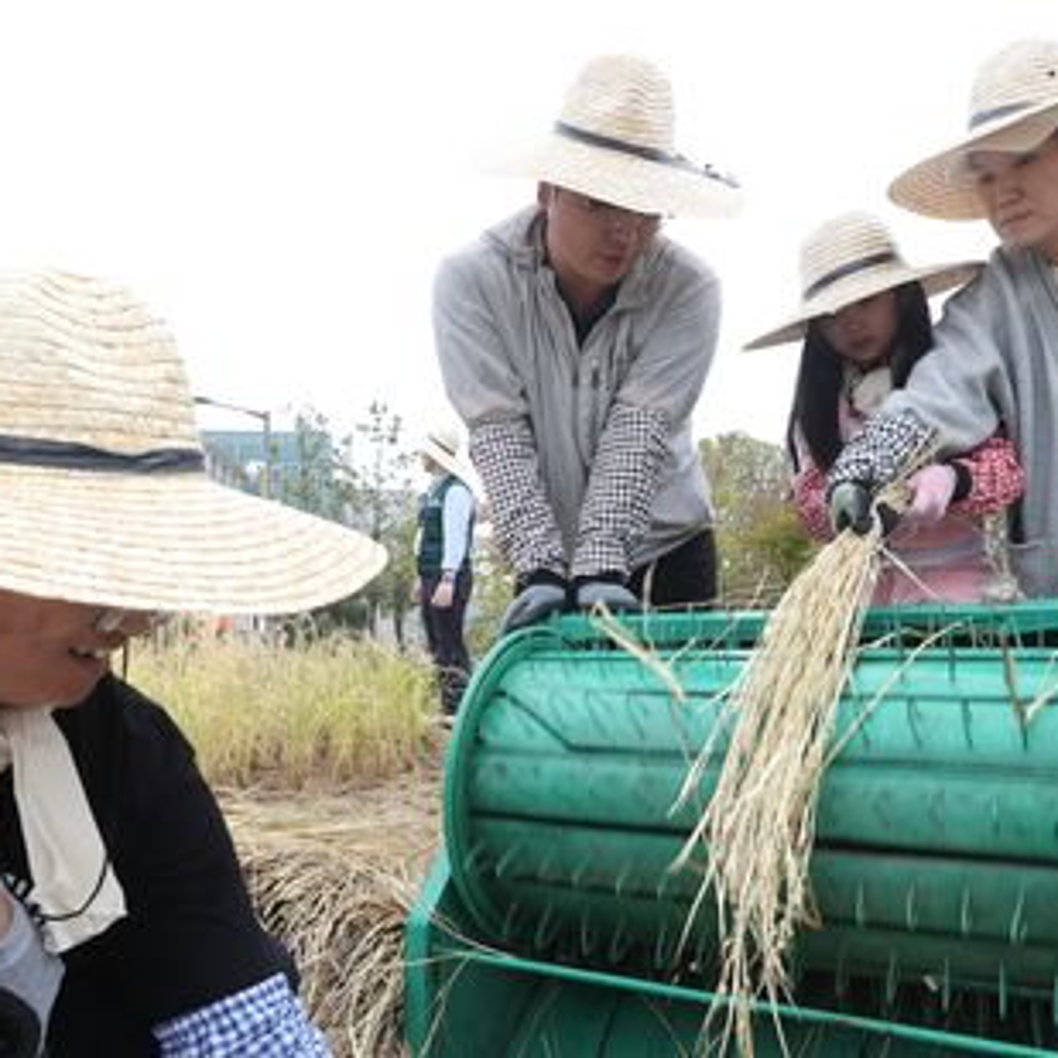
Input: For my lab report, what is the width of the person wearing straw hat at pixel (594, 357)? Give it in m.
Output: 0.42
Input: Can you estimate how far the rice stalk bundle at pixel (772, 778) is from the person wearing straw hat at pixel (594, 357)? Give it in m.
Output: 0.98
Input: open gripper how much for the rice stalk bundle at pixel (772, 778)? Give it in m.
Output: 0.12
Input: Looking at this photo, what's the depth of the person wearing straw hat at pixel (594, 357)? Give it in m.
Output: 2.47
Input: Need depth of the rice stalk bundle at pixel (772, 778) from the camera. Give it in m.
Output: 1.64
